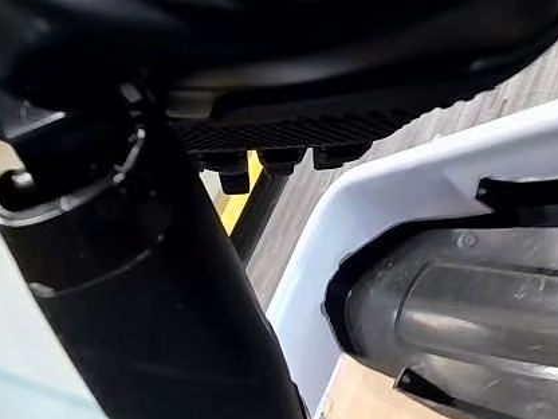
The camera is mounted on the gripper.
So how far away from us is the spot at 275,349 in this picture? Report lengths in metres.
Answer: I'd say 0.076 metres.
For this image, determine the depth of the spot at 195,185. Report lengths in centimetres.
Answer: 6.6 centimetres from the camera.
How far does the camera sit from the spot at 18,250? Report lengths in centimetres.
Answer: That's 5.6 centimetres.
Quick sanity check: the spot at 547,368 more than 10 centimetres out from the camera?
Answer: yes
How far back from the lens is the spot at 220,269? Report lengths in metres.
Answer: The camera is 0.067 metres from the spot at 220,269.
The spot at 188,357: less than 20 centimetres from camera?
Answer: yes
